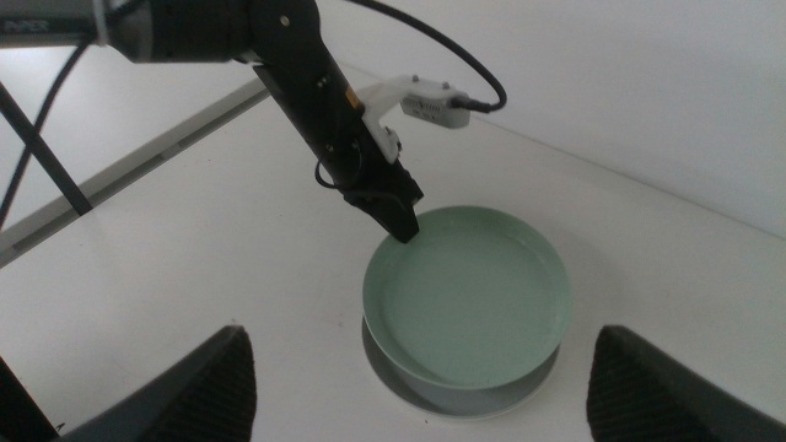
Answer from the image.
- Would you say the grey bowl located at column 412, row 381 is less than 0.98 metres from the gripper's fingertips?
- Yes.
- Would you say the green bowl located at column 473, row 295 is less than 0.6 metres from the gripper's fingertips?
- Yes.
